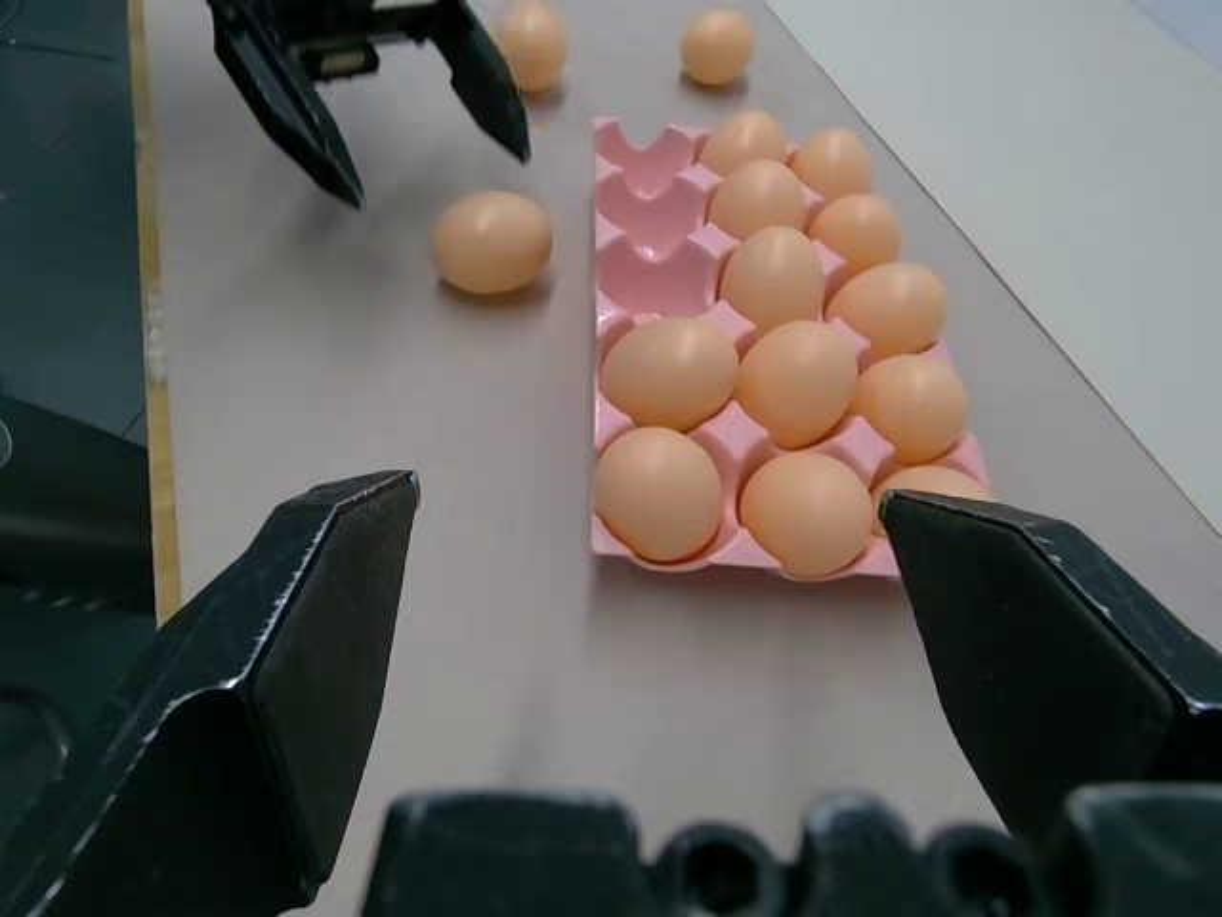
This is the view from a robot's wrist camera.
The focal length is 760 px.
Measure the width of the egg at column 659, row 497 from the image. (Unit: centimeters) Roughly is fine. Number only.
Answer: 4
